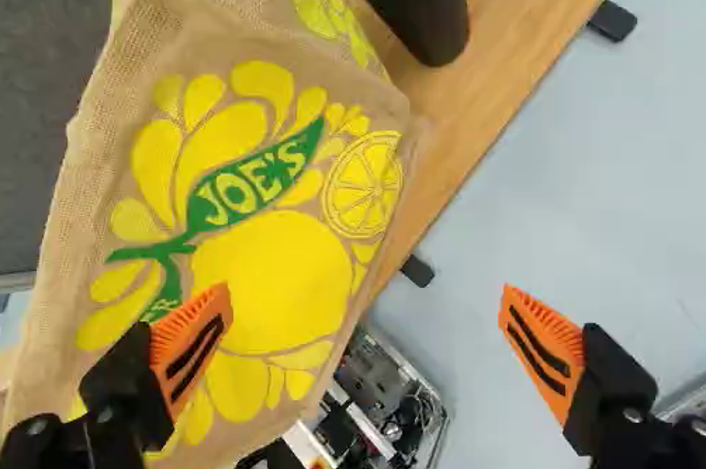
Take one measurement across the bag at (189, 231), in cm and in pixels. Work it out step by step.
Actual size ≈ 31.4 cm
Endpoints: (58, 179), (365, 302)
Apparent size = √((365 − 58)² + (302 − 179)²) = 331 px
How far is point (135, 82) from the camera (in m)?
0.19
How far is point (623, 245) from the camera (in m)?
0.90
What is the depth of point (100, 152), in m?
0.21
